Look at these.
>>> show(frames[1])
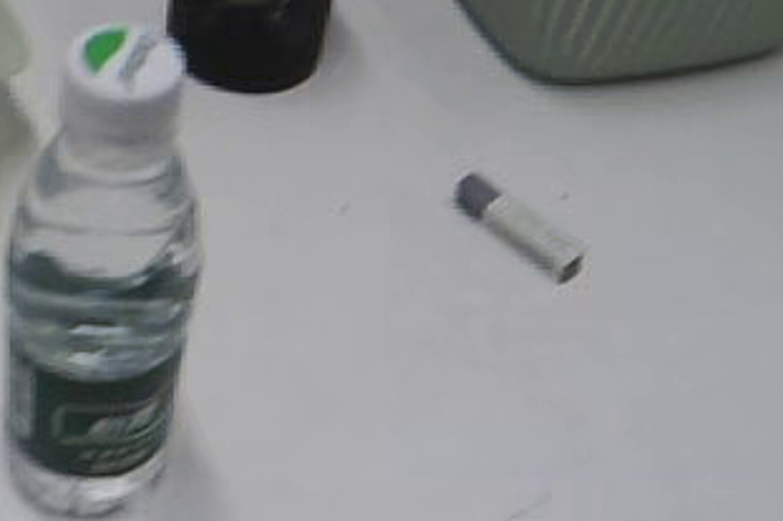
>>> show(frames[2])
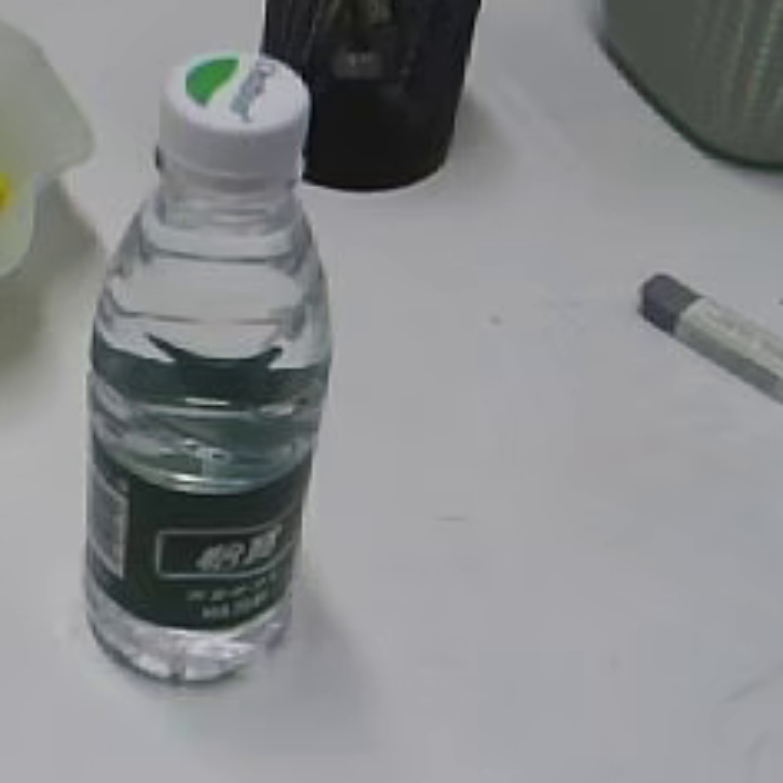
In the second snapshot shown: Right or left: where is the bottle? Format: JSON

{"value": "left"}

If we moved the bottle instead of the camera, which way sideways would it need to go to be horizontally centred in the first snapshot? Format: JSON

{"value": "right"}

